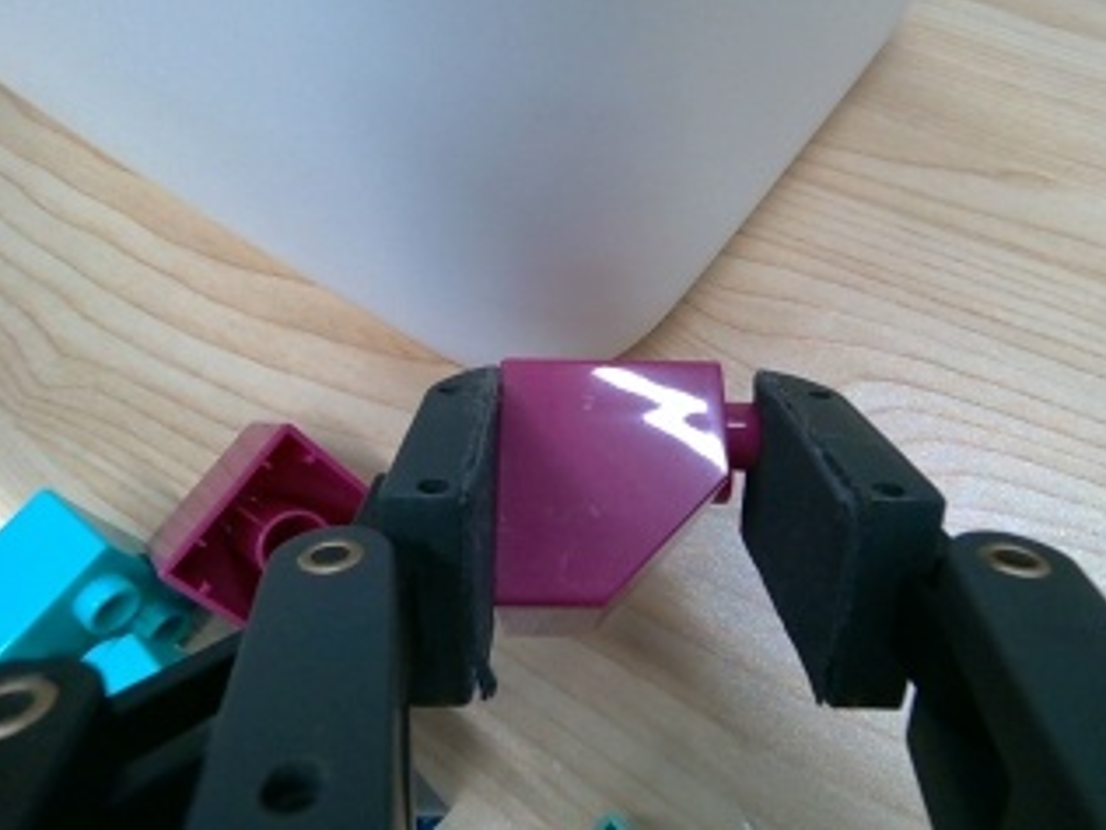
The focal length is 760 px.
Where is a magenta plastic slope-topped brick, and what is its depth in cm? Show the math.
Location: (610, 425)
Edge pixels: (612, 365), (612, 607)
Size in pixels = 607 − 365 = 242 px
True size ≈ 3.2 cm
Distance from the camera = focal length × true size / size in pixels = 760 × 3.2 / 242 = 10.0 cm
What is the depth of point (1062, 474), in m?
0.143
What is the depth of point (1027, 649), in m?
0.058
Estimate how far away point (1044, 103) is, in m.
0.188
